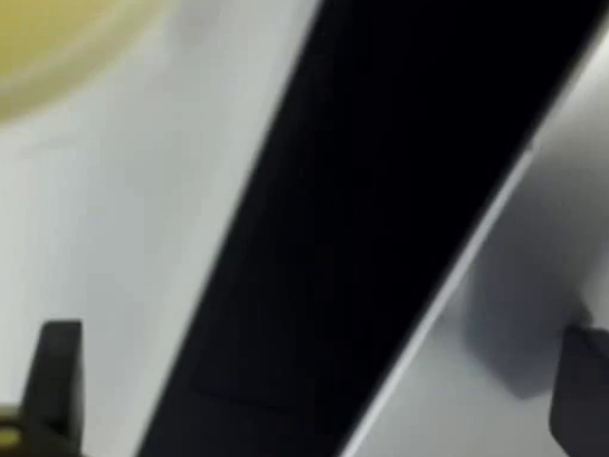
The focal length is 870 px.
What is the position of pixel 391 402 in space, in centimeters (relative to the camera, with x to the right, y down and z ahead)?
(2.6, 5.5, 27.9)

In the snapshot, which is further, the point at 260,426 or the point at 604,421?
the point at 260,426

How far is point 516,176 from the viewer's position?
243 millimetres

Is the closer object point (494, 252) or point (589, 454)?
point (589, 454)

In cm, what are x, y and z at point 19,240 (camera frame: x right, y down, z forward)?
(-8.1, 0.3, 23.8)

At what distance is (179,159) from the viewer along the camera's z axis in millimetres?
232

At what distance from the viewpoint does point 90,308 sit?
0.253 metres

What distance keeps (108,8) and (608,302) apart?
0.546 ft

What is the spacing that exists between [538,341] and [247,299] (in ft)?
0.288

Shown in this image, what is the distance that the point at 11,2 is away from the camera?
0.193 meters

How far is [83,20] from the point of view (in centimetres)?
18.8

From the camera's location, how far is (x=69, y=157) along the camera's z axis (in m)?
0.227

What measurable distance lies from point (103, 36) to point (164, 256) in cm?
8.1

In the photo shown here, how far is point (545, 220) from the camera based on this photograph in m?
0.249

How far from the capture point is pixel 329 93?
0.737ft

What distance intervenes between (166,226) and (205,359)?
47 millimetres

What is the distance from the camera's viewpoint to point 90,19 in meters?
0.188

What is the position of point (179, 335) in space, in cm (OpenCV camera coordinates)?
(-3.8, 3.3, 26.2)

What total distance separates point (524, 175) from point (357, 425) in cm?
9.5

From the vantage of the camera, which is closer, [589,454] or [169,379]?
[589,454]
